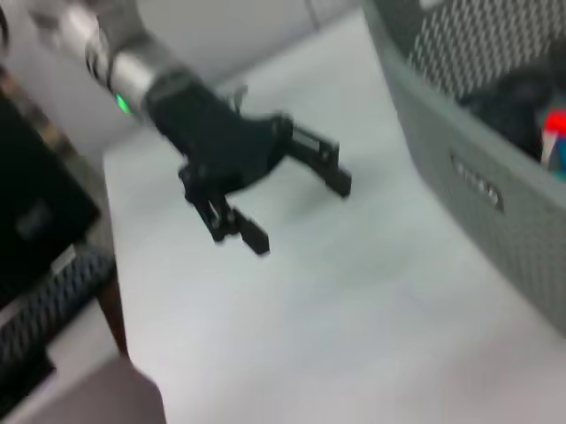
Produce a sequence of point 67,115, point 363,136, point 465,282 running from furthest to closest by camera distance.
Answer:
point 67,115 → point 363,136 → point 465,282

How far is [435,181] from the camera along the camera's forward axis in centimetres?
42.8

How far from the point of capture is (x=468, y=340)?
0.390 metres

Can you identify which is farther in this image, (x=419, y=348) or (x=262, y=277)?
(x=262, y=277)

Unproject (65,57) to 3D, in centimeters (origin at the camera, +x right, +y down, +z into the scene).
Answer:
(-29.9, -20.9, 72.3)

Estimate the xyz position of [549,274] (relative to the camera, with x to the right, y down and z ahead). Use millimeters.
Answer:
(153, 35, 317)

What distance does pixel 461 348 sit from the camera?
38.8 centimetres

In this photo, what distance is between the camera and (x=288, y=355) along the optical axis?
439 millimetres

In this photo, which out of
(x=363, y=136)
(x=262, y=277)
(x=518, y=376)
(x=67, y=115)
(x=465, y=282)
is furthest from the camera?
(x=67, y=115)

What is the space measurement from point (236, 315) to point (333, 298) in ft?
0.307

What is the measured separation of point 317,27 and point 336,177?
410mm

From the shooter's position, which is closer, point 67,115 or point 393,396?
point 393,396

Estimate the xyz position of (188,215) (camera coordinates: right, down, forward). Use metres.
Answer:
(-0.117, 0.001, 0.626)

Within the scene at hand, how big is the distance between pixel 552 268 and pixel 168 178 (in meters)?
0.505

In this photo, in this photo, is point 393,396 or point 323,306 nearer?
point 393,396

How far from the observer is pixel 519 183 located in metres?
0.274

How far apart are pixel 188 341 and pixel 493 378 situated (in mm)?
261

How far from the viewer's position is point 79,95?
29.87 inches

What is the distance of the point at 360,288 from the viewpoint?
457mm

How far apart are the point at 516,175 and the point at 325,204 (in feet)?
0.946

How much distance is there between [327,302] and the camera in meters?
0.461

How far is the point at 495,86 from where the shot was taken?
1.759ft
